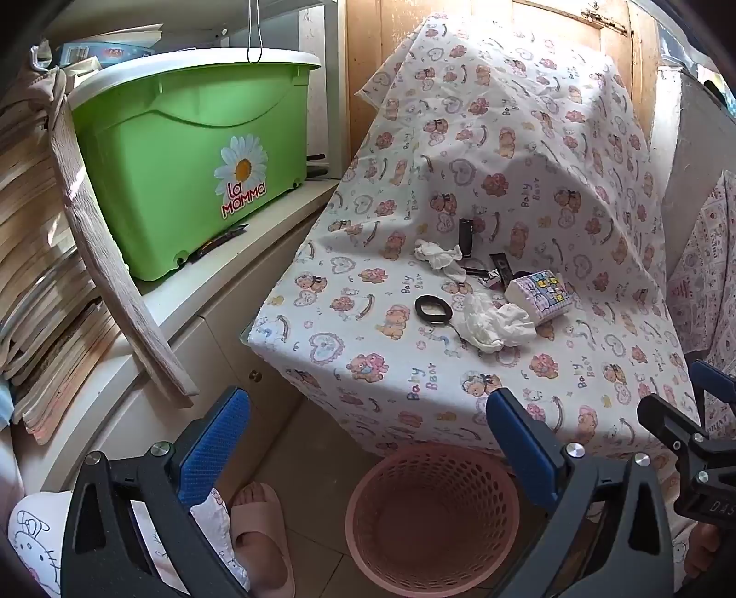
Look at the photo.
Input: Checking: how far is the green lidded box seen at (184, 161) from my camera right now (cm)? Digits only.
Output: 25.0
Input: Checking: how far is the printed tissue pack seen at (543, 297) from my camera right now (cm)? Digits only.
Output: 25.1
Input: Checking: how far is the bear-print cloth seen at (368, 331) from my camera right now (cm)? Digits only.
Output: 26.4
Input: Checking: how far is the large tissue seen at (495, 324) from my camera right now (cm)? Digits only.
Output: 23.7
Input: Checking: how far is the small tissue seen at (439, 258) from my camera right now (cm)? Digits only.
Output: 32.6
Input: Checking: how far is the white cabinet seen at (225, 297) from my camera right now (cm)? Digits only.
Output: 34.0
